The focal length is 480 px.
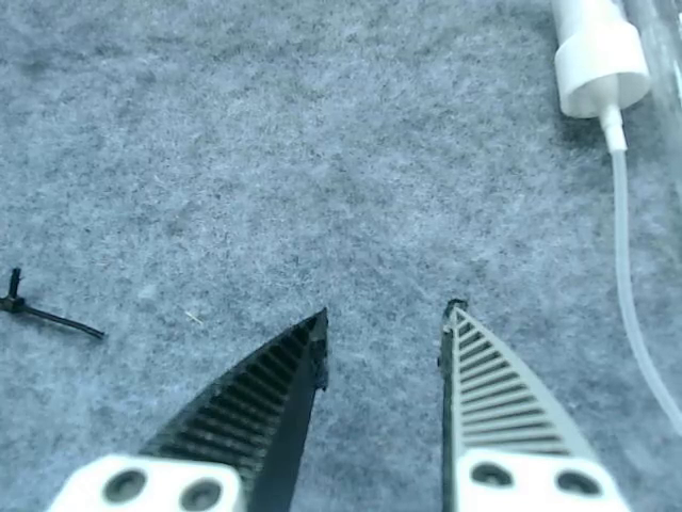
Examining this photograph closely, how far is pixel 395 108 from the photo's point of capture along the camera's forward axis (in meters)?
0.149

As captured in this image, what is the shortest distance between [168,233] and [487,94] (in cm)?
10.6

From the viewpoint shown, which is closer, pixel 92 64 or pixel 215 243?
pixel 215 243

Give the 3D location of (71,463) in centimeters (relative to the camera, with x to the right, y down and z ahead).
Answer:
(-7.5, 5.7, 13.3)

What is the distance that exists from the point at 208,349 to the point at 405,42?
0.112 metres

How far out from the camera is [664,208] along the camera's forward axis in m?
0.134

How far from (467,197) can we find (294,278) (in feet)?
0.182

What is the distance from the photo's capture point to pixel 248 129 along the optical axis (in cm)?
15.1

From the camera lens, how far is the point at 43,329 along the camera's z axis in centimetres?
14.3

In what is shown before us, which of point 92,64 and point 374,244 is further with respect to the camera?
point 92,64

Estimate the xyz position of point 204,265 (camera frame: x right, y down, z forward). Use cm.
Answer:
(-4.1, 0.3, 14.2)

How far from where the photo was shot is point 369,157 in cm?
14.5

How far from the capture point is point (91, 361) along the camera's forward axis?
139mm

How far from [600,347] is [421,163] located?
7.0 centimetres

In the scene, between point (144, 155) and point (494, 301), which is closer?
point (494, 301)

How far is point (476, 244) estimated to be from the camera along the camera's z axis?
0.136 meters

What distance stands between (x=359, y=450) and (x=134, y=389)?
65 mm

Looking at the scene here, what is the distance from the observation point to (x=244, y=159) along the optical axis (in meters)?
0.149

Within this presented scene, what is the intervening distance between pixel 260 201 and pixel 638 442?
0.394ft

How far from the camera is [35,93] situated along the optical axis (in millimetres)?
163

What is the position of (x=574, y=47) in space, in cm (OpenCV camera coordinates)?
(6.5, -5.8, 13.5)
